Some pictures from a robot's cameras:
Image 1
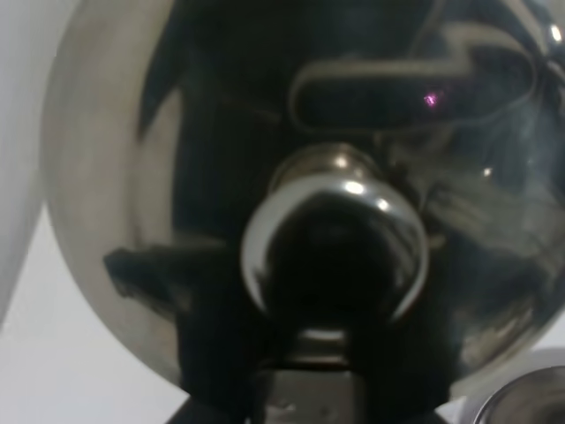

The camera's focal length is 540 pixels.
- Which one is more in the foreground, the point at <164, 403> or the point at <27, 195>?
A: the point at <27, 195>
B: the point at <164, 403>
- B
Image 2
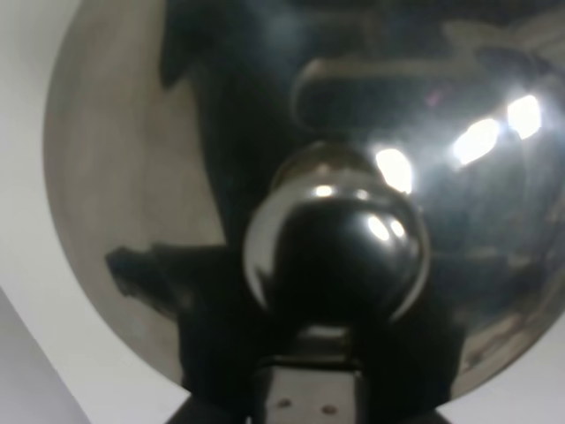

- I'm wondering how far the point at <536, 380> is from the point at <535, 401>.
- 0.016 metres
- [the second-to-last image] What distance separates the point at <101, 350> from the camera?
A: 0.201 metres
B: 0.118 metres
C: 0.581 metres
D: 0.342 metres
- D
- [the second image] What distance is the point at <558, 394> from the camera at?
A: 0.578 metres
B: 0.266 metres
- B
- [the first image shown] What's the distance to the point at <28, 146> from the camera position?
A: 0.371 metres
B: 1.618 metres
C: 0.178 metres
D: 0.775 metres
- A
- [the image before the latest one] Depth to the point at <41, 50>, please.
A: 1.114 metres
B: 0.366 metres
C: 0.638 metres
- B
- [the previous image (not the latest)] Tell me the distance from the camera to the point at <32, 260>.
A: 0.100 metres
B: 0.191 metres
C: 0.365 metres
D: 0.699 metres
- C
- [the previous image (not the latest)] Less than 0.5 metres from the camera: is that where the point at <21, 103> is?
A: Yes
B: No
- A
